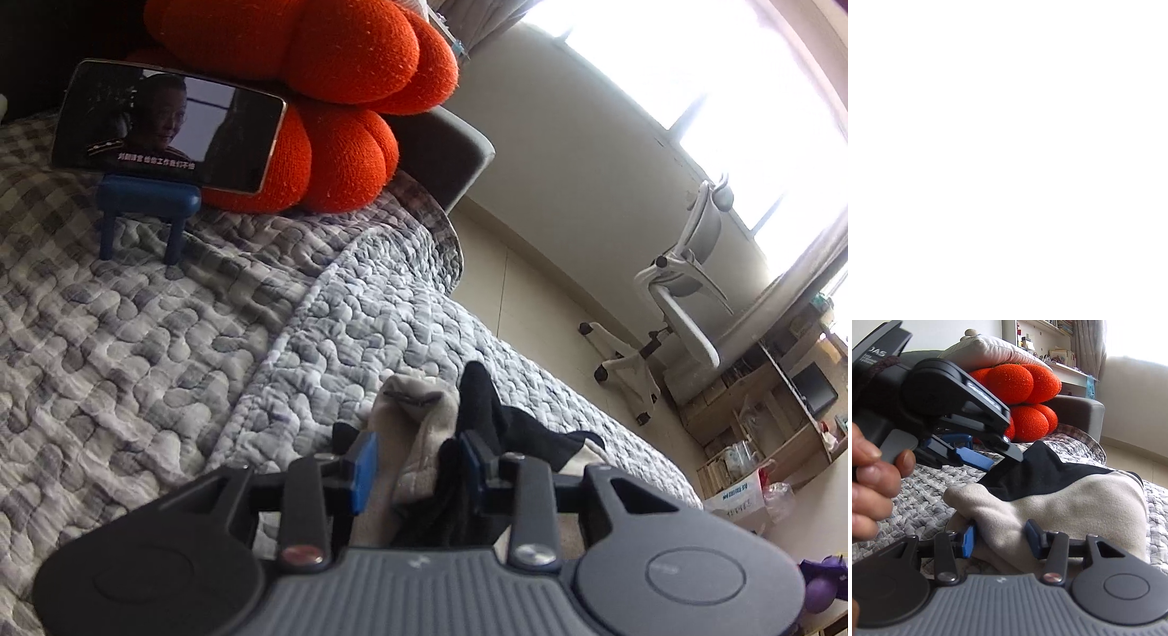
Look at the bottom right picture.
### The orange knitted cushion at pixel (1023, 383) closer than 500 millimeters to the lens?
Yes

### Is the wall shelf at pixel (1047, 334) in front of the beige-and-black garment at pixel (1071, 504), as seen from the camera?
No

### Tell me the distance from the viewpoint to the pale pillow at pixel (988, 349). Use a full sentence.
The distance between the lens and the pale pillow at pixel (988, 349) is 393 millimeters.

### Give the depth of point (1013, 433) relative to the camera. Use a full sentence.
The camera is separated from point (1013, 433) by 467 millimeters.

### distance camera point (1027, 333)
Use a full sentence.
Along the camera's viewing axis, point (1027, 333) is 1285 millimeters out.

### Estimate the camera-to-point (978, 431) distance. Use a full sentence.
Seen from the camera, point (978, 431) lies at a depth of 150 millimeters.

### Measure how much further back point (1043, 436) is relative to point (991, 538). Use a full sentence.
With point (991, 538) set to zero depth, point (1043, 436) sits at 397 millimeters.

